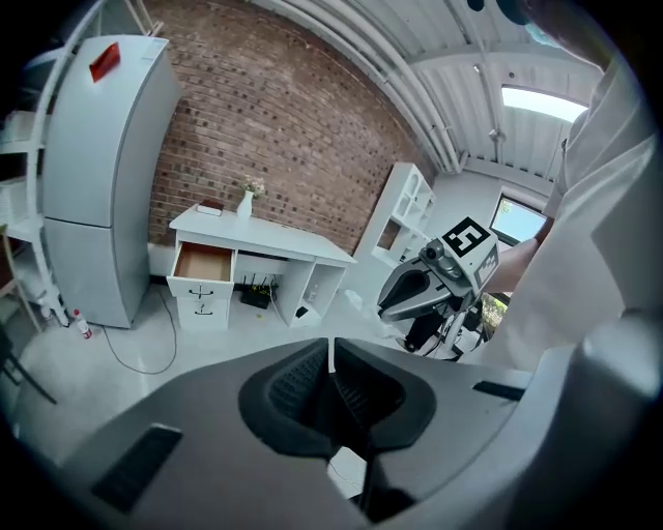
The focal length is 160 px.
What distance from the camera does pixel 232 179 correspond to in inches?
43.53

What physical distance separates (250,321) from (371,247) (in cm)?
161.8

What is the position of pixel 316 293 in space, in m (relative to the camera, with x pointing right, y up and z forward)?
(-0.182, -0.330, 1.711)

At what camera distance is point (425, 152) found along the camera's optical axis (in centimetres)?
211.8

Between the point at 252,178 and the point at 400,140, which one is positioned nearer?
the point at 252,178

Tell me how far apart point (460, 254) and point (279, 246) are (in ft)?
3.118

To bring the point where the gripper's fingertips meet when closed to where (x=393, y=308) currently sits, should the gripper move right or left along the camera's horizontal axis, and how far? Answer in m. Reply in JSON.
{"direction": "right", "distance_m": 0.079}

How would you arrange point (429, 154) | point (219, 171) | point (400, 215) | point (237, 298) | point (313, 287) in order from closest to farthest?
point (219, 171), point (237, 298), point (313, 287), point (400, 215), point (429, 154)

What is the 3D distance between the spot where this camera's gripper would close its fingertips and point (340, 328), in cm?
172.9

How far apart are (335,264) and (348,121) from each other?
1.539 m

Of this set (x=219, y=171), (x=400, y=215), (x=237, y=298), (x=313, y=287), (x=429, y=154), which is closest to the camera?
(x=219, y=171)

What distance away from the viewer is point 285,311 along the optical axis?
1498mm

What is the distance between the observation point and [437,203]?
2.509 metres

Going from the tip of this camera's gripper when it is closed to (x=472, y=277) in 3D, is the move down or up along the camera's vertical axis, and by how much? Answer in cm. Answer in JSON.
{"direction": "up", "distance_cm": 3.6}

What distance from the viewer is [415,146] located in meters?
1.956

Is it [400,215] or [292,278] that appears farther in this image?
[400,215]

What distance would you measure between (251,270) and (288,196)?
82.4cm

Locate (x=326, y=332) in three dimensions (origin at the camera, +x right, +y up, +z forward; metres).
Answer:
(-0.063, -0.725, 1.558)

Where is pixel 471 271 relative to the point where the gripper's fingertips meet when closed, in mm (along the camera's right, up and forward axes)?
(154, 44, 38)

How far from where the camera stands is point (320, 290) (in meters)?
1.658

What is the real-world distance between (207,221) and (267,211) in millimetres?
666

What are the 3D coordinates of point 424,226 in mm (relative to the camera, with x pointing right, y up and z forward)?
(1624, 673, 2513)

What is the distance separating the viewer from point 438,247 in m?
0.190

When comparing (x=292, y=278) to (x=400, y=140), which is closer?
(x=292, y=278)

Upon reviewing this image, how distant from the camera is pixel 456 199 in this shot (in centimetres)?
225.7

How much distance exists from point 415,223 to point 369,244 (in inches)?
36.44

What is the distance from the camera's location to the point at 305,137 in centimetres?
122.7
